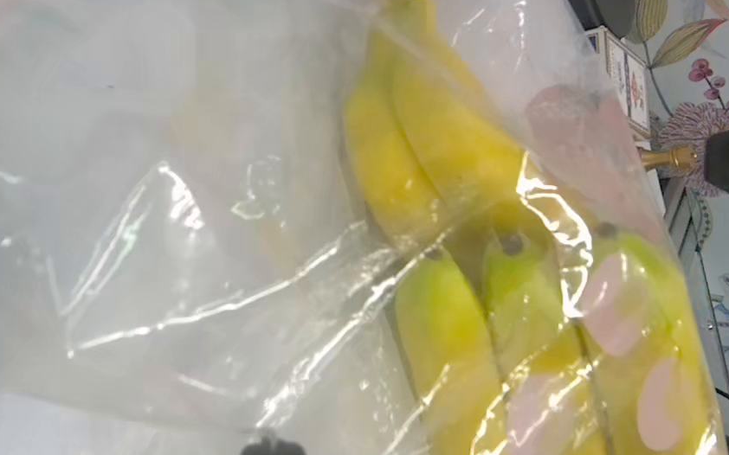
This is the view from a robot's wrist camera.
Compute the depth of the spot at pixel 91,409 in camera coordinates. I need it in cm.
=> 14.3cm.
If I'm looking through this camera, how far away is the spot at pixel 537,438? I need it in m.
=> 0.207m.
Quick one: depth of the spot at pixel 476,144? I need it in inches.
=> 8.1in.
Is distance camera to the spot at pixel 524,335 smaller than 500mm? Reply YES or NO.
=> YES.
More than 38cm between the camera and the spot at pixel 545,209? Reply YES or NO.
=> NO.
